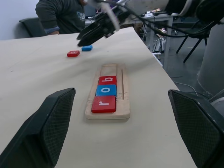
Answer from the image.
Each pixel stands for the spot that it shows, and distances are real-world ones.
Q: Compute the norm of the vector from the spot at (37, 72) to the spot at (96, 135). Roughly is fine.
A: 25 cm.
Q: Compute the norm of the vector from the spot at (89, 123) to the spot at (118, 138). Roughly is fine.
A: 4 cm.
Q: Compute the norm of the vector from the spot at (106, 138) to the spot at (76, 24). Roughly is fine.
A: 111 cm.
